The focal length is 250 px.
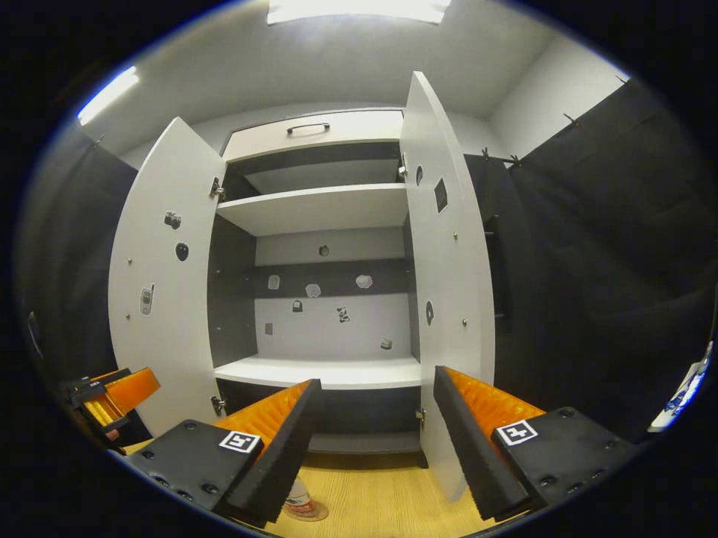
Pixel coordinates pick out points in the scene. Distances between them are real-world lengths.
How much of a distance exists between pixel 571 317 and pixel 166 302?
144.2 cm

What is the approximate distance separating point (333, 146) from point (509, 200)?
106.3 cm

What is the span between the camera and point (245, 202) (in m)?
0.513

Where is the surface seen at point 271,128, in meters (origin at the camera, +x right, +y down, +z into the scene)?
(-0.259, -0.466, 0.552)

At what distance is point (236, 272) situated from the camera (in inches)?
25.74

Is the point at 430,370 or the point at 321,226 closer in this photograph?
the point at 430,370

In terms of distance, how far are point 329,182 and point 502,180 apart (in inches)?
41.34

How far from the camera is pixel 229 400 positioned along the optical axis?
1.650 feet

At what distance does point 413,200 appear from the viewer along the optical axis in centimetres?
47.8

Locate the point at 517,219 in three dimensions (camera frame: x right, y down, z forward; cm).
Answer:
(84.9, -31.3, 106.5)

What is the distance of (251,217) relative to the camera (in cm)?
59.8

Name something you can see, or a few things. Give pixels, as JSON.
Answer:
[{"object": "desk", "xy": [376, 501]}, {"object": "bottle", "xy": [300, 502]}]

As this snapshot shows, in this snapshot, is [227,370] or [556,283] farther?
[556,283]

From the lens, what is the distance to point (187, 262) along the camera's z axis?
424 millimetres

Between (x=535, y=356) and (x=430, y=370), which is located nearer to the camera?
(x=430, y=370)

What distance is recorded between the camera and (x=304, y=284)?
0.787 m

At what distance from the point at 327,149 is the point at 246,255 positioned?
44.4 cm

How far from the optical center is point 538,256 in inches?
39.16
